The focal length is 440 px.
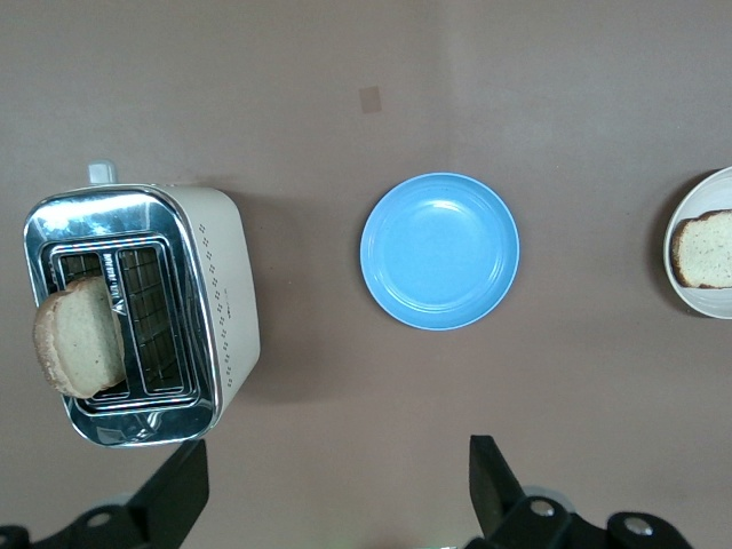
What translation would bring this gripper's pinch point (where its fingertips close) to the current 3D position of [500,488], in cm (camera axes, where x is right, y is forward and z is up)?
(4.5, -4.9, 0.7)

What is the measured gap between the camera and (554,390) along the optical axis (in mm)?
614

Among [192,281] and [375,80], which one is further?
[375,80]

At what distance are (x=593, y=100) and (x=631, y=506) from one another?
578mm

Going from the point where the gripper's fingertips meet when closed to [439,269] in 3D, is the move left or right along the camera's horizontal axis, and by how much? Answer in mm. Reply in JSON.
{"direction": "right", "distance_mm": 100}

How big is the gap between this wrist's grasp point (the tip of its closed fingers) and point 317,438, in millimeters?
492

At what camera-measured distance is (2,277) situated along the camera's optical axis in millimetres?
572

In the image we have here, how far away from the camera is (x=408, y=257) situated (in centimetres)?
56.6

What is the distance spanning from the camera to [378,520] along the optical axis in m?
0.65

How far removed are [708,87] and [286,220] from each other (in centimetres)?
54.5

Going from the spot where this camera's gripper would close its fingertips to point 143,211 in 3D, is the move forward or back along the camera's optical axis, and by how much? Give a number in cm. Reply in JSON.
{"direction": "forward", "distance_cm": 21.7}

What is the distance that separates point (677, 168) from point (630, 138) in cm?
7.4

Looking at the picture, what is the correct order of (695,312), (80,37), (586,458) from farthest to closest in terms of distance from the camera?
(586,458) → (695,312) → (80,37)

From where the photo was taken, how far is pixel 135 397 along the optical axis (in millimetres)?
415

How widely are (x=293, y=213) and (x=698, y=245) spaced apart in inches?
20.39

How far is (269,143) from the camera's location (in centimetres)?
54.7

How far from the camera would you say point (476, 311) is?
573 millimetres

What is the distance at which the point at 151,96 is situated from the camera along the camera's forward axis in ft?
1.75

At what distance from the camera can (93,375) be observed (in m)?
0.40

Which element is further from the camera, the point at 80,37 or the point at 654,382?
the point at 654,382

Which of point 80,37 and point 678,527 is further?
point 678,527

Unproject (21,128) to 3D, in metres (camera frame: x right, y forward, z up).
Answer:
(-0.427, 0.539, 0.185)

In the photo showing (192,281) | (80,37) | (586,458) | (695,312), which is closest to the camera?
(192,281)

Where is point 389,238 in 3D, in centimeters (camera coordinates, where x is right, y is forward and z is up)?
(2.5, 55.9, 5.1)

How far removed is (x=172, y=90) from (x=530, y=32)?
0.44 meters

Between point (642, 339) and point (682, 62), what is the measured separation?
0.35 meters

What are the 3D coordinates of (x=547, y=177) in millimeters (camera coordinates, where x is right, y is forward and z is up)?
(224, 558, 128)
